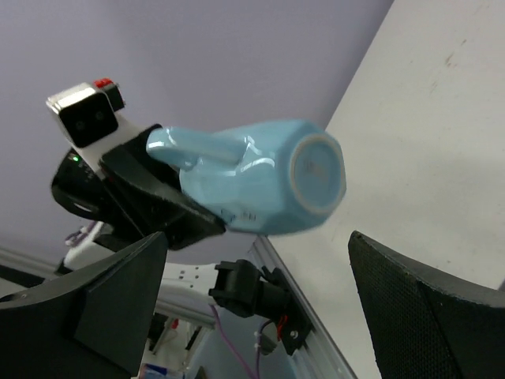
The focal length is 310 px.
**Question:** Say how far the tool tip is from the light blue cup.
**Answer:** 2.8 cm

